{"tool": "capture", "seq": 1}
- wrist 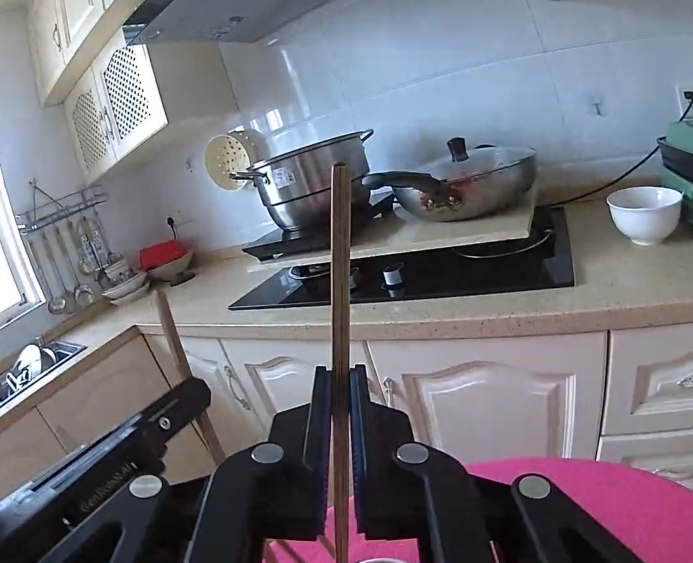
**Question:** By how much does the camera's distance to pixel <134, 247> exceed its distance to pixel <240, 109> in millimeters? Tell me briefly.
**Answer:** 361 mm behind.

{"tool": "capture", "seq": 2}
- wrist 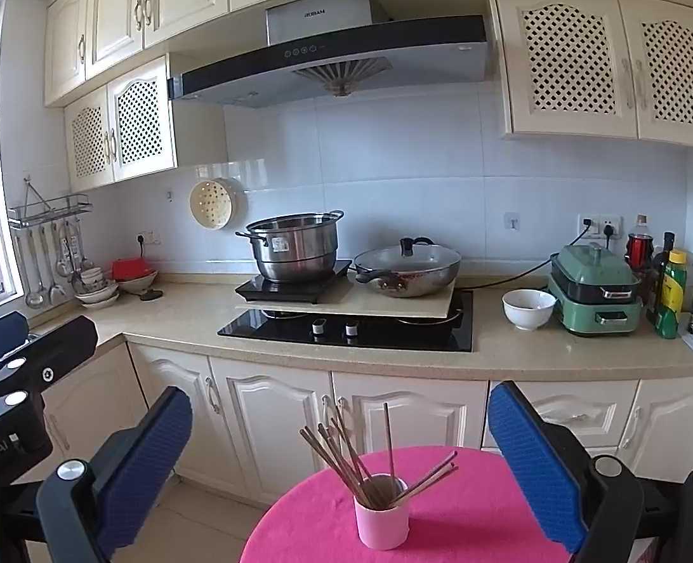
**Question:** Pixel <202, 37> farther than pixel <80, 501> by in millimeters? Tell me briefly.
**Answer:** Pixel <202, 37> sits 996 mm further back.

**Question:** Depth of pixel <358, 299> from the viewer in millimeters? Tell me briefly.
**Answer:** Looks like 1144 mm.

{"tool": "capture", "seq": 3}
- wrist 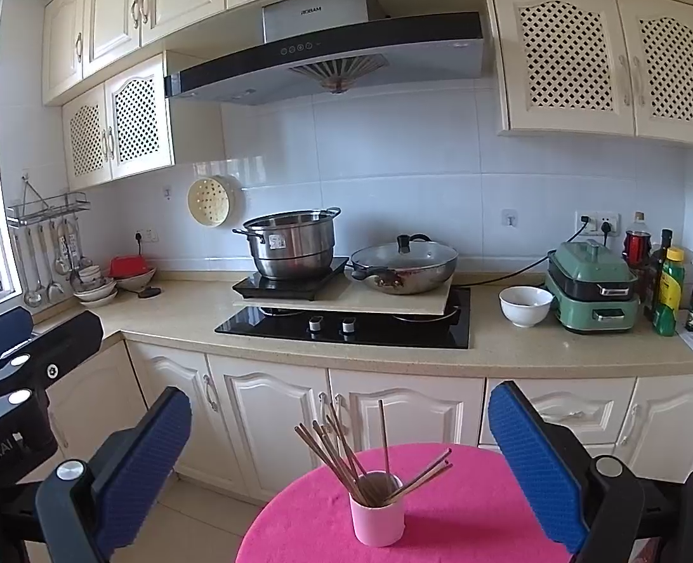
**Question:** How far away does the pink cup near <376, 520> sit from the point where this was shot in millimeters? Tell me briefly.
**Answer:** I'd say 490 mm.

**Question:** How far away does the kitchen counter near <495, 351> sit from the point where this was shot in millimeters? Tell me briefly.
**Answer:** Depth: 909 mm.

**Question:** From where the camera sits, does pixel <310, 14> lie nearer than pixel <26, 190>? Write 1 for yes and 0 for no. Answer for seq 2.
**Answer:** 1

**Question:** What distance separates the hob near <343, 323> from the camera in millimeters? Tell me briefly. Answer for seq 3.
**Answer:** The hob near <343, 323> sits about 1073 mm away.

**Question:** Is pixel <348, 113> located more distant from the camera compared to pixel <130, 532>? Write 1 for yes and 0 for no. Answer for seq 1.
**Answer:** 1

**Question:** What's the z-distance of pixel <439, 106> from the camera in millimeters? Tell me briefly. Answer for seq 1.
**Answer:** Pixel <439, 106> sits about 966 mm away.

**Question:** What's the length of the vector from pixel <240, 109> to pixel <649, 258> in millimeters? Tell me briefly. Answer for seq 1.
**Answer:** Looks like 1304 mm.

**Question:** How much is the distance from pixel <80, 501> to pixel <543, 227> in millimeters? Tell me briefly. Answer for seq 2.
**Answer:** 1412 mm

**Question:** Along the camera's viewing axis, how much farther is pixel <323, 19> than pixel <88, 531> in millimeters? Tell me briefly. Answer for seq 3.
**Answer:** I'd say 840 mm.

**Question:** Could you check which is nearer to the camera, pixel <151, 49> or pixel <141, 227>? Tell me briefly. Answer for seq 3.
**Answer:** Pixel <151, 49> sits closer.

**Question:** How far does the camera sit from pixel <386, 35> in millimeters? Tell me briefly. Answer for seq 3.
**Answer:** Close to 756 mm.

